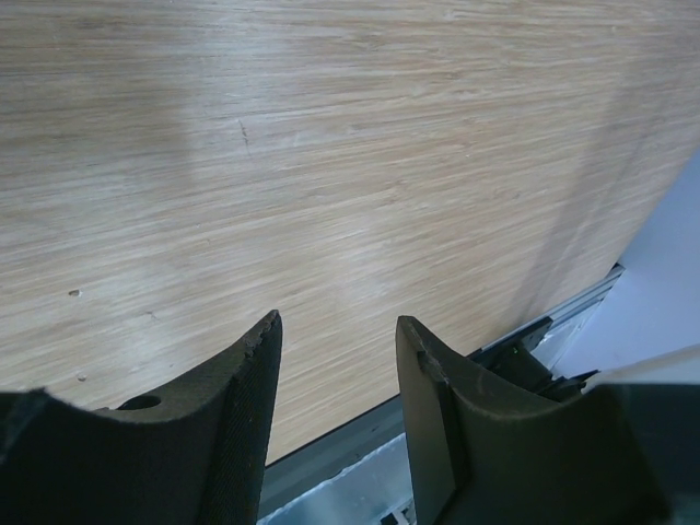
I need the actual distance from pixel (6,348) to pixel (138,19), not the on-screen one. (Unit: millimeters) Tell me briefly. Around 142 mm.
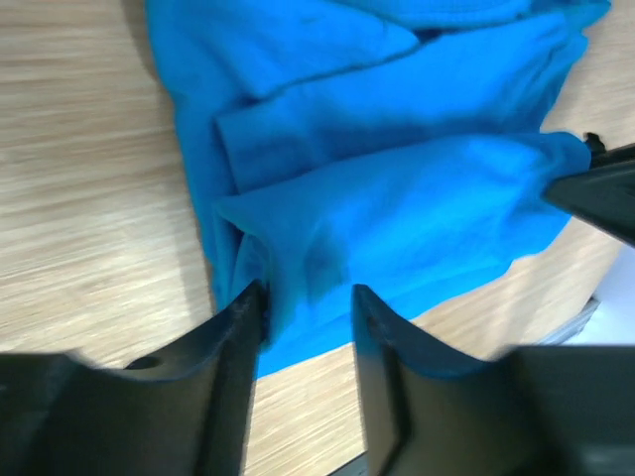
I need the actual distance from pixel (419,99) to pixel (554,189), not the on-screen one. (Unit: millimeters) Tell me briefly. Around 92 mm.
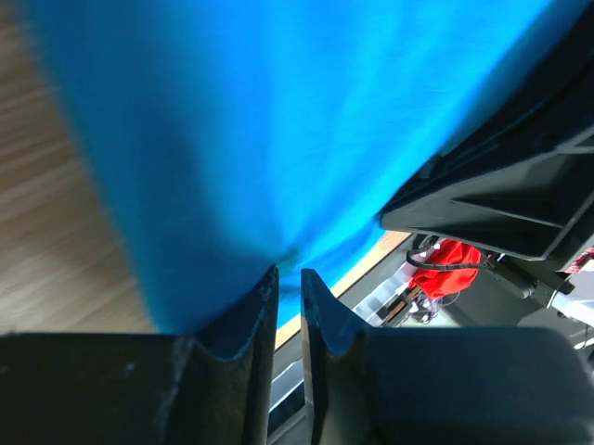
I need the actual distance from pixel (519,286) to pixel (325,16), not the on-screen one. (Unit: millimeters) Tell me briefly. Around 426 mm.
